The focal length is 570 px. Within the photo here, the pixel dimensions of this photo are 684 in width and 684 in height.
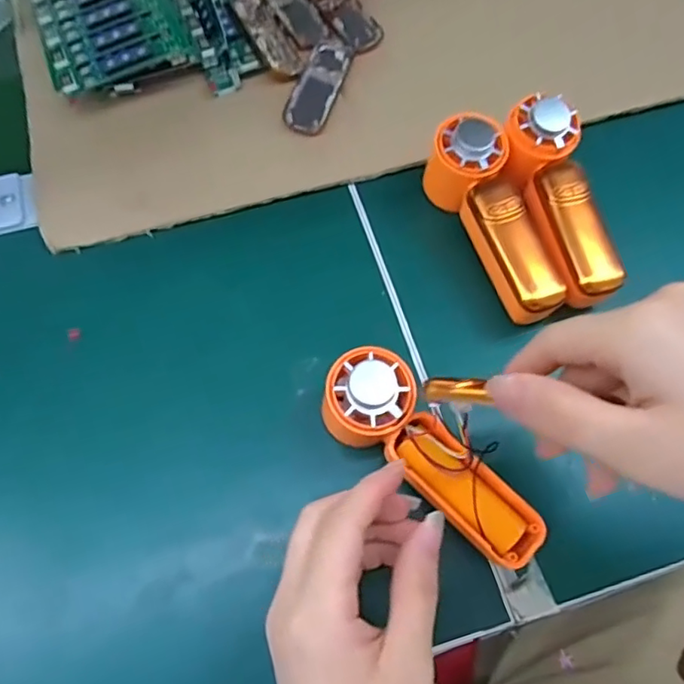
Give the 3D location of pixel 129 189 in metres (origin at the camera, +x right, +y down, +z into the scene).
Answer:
(-0.137, -0.098, 0.367)

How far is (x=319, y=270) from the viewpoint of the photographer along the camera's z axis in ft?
1.168

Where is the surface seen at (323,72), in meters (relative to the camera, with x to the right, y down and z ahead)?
(-0.013, -0.188, 0.399)

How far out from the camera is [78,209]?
35.8 centimetres

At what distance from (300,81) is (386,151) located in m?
0.078

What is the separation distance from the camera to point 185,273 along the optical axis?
35.0cm

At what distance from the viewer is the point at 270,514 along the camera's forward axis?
302 mm

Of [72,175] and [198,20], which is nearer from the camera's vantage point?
[72,175]

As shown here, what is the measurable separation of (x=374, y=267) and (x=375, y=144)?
93 mm

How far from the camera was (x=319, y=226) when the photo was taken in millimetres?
366

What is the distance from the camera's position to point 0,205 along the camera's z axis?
36.0 centimetres

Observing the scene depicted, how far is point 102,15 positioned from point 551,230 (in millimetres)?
328

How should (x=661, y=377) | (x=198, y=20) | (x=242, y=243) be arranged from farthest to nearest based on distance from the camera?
1. (x=198, y=20)
2. (x=242, y=243)
3. (x=661, y=377)

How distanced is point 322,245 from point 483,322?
0.110m

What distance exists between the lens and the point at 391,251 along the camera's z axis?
0.362 metres

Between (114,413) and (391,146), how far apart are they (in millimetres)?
246

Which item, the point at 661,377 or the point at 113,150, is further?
the point at 113,150

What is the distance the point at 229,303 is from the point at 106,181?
11.7 centimetres

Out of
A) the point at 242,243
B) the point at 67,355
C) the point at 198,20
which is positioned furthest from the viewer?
the point at 198,20

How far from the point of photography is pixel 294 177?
0.374m

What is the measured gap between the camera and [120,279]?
345 millimetres

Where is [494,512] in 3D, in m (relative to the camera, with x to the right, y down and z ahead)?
(0.075, 0.084, 0.281)

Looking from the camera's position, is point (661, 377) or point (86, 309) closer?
point (661, 377)
